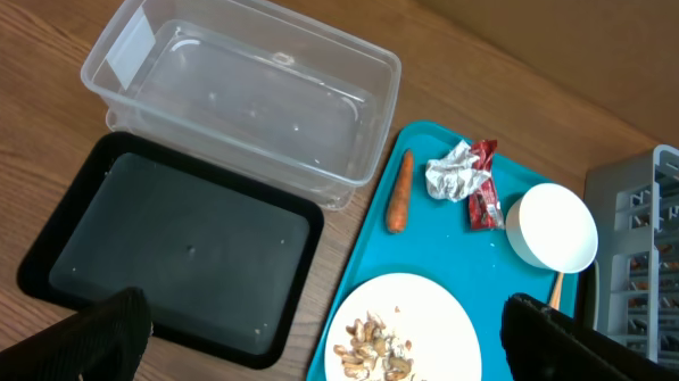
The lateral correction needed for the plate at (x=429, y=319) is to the right.
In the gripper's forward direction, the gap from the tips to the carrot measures 33.7 cm.
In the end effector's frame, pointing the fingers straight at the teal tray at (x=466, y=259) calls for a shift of 18.7 cm right and 24.5 cm down.
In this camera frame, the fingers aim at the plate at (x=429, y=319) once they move down.
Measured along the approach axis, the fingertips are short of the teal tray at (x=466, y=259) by 32.7 cm.
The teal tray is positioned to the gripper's right.
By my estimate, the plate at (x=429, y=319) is 45.2 cm from the camera.
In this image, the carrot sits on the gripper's right.
